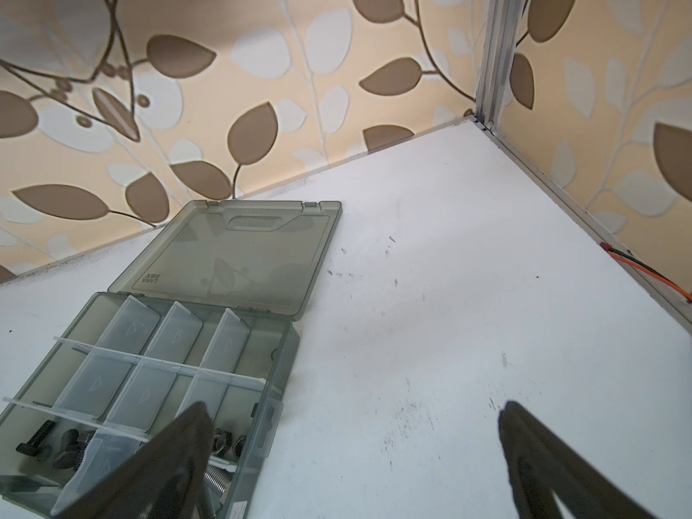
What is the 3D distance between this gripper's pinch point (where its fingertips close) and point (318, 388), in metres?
0.240

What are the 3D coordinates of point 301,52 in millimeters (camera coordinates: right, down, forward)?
(-66, -291, 432)

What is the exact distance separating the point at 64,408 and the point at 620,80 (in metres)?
0.710

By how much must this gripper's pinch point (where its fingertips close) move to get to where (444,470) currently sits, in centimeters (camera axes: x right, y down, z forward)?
(8.4, 12.5, 16.0)

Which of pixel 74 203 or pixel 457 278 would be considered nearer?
pixel 457 278

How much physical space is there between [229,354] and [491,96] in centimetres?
58.5

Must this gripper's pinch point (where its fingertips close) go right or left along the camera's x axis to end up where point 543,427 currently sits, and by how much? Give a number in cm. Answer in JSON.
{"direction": "right", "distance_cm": 5.2}

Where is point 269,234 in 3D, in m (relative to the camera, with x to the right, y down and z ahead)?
(-0.120, -0.037, 0.466)

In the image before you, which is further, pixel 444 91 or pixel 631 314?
pixel 444 91

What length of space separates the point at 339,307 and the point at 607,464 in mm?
277

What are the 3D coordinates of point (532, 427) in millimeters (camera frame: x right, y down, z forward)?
(51, 43, 79)

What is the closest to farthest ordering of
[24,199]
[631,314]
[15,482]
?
1. [631,314]
2. [15,482]
3. [24,199]

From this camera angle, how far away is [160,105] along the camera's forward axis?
440mm

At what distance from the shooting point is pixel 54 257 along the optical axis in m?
0.577

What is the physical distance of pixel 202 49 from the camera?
1.325ft

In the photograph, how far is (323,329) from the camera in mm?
357

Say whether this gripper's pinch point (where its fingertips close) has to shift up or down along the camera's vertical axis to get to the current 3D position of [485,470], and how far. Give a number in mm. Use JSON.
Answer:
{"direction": "down", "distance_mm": 121}

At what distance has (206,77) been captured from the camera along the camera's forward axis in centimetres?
42.7

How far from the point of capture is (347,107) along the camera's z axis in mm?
505

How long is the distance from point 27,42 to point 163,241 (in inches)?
10.55

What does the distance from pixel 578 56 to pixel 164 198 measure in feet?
2.234

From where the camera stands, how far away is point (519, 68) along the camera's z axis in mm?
474

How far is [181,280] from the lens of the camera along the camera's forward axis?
0.437 m

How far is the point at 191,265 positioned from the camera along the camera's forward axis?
45.4 centimetres

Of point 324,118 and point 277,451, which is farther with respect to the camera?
point 324,118

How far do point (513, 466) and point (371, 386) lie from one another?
0.234 m

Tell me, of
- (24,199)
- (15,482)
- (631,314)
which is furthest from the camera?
(24,199)
